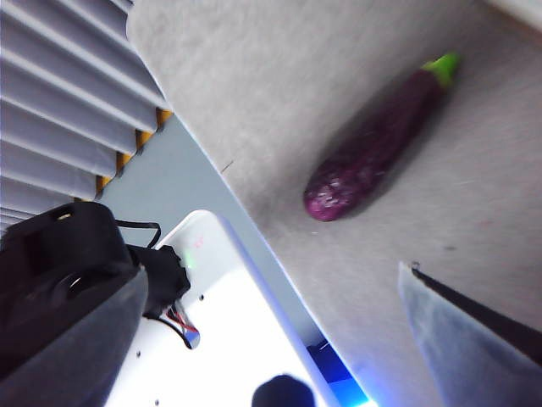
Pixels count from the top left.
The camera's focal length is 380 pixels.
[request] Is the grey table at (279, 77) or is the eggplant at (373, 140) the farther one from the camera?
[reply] The more distant is the grey table.
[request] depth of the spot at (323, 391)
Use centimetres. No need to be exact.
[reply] It's 30 centimetres away.
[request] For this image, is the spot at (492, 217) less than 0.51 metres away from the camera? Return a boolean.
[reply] true
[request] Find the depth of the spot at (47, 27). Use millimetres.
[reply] Maybe 1055 millimetres.
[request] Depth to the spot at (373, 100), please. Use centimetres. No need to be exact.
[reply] 33 centimetres.
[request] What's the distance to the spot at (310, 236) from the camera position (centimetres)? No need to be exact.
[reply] It's 33 centimetres away.
